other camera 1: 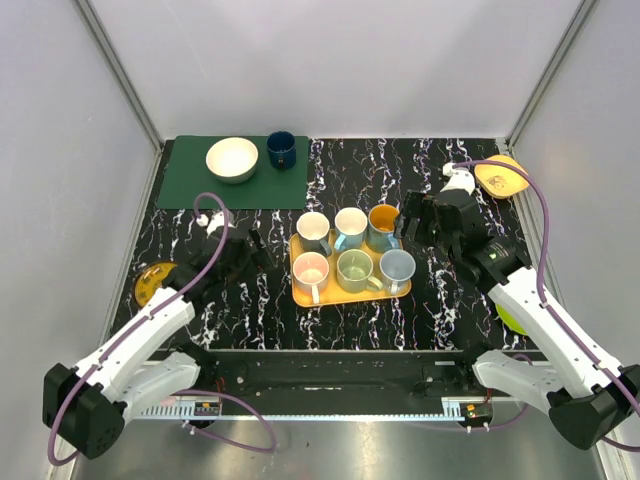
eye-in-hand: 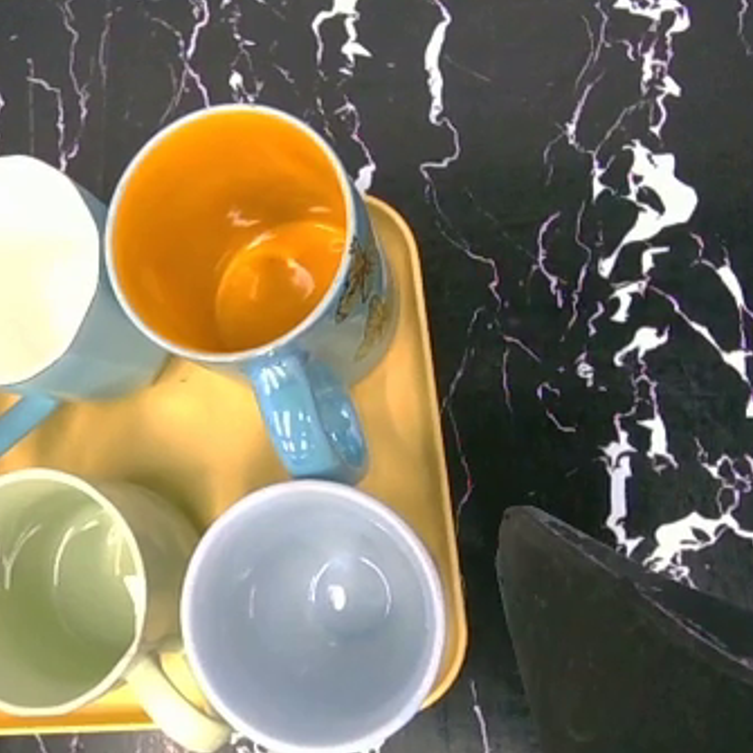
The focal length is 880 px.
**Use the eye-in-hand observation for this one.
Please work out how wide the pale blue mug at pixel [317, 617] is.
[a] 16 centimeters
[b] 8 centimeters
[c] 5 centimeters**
b

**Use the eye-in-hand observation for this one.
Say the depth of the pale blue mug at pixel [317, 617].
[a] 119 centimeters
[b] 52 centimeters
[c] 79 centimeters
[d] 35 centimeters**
d

